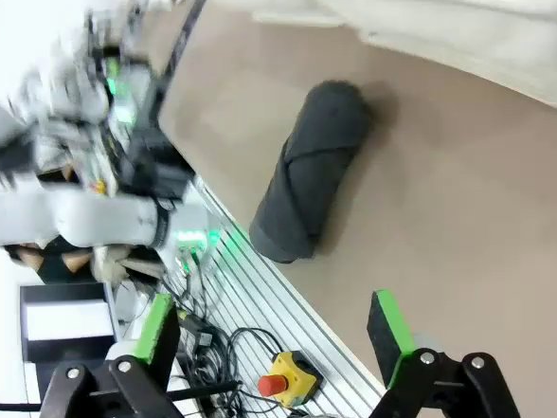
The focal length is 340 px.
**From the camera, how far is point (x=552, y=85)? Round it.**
8 inches, roughly.

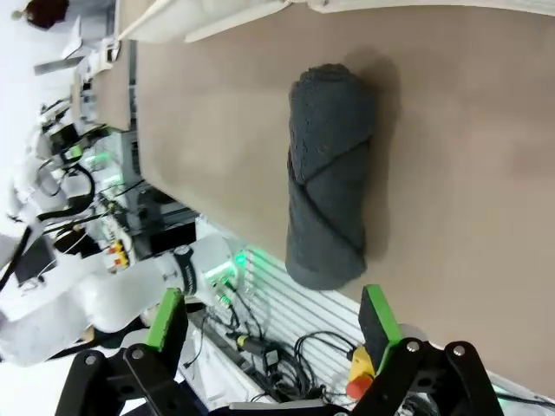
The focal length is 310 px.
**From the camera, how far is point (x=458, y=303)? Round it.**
10 inches, roughly.

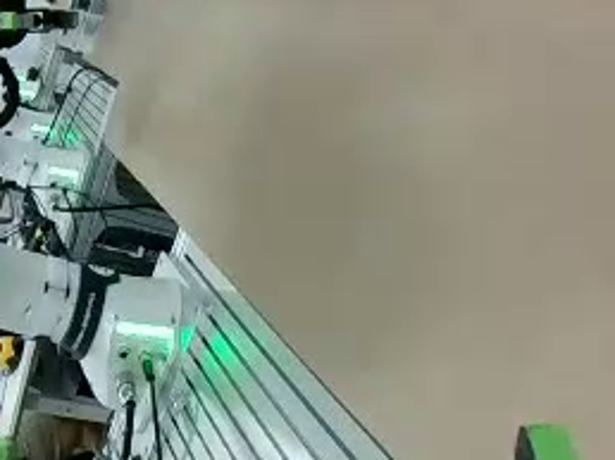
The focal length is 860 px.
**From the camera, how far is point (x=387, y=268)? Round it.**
18 inches, roughly.

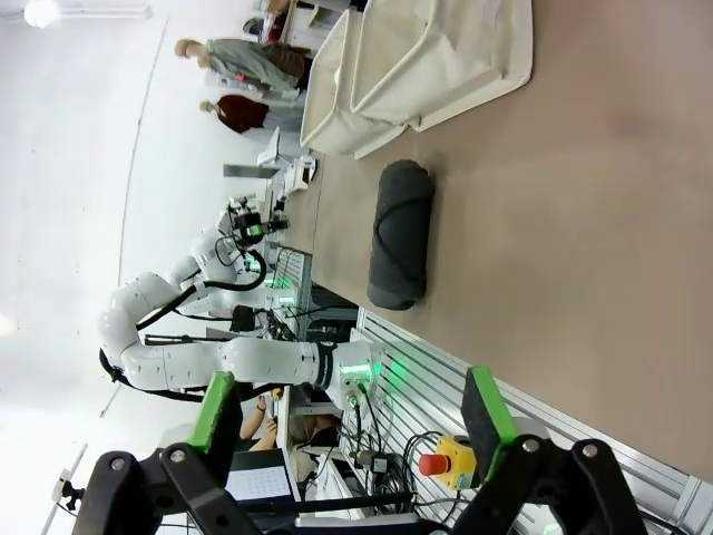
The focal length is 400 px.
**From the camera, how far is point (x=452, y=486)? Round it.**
23 inches, roughly.

